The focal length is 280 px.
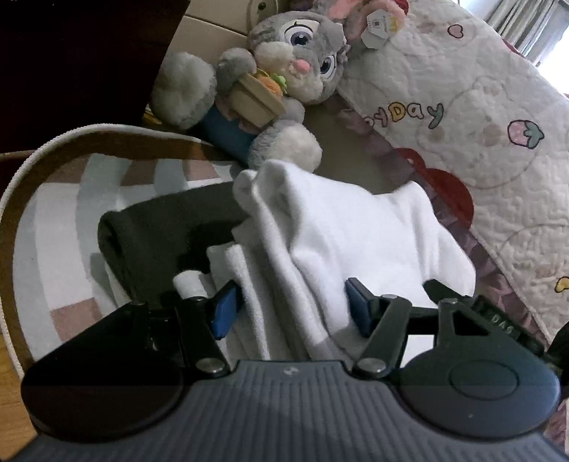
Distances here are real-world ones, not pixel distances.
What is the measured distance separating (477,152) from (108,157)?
1.776 ft

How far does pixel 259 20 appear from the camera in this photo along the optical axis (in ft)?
1.454

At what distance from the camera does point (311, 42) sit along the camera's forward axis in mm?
389

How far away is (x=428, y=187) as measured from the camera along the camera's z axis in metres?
0.444

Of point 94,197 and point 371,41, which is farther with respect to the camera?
point 371,41

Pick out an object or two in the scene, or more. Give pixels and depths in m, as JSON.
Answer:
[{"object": "striped rug", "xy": [57, 200], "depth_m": 0.207}, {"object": "dark grey garment", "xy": [157, 233], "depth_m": 0.208}, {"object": "fuzzy grey plush rabbit", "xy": [286, 64], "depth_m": 0.392}]

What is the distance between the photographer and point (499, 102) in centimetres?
34.4

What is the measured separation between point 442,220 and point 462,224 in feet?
0.131

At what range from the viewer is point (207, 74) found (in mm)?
337

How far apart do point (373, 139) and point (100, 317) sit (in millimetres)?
515

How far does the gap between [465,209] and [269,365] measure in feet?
1.554

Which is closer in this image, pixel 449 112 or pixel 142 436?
pixel 142 436

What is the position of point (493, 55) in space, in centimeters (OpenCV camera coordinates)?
(40.6, -33.9, 33.8)

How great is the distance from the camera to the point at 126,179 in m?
0.296

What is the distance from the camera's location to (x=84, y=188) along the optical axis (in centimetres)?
23.7

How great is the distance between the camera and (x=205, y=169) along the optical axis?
0.443 m

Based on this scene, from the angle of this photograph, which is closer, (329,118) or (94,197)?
(94,197)

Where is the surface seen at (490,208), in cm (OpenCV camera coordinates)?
(35.3, -3.6, 37.8)
